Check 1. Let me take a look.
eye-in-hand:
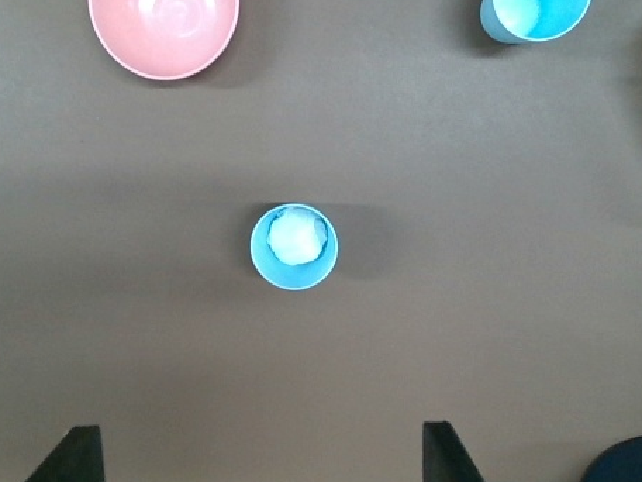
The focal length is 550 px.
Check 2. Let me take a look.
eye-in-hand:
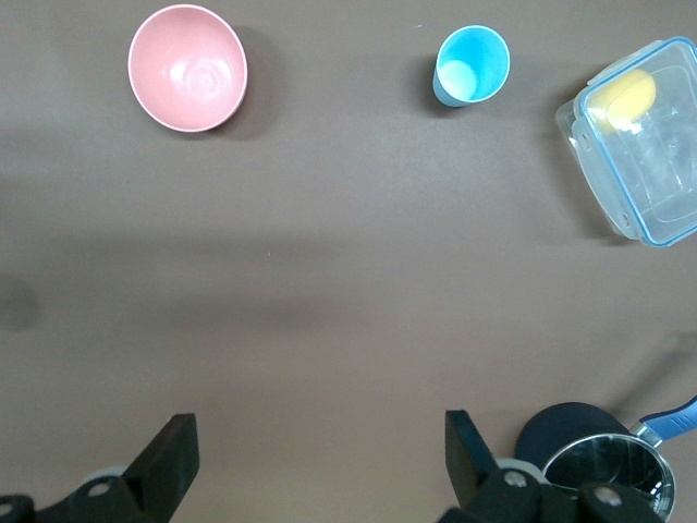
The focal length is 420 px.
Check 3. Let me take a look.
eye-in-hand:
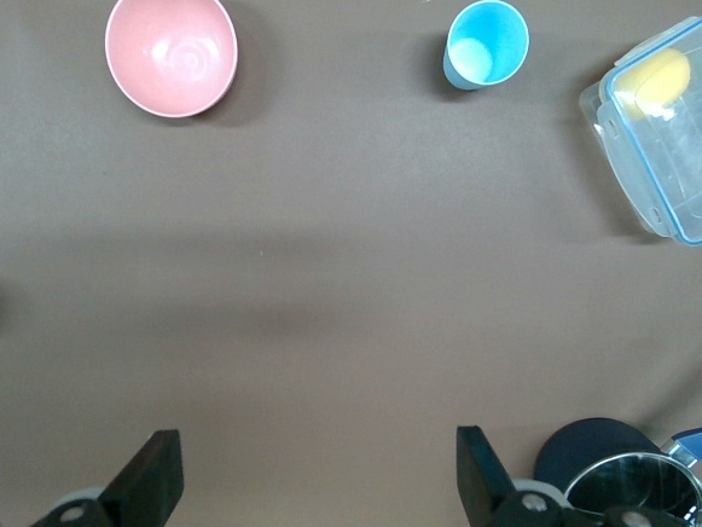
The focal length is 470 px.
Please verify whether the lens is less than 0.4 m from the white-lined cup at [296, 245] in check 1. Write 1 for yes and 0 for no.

0

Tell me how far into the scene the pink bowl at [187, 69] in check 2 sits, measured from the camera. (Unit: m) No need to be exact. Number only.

0.50

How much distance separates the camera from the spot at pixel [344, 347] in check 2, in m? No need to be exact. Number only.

0.58

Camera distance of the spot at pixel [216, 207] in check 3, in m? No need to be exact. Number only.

0.55

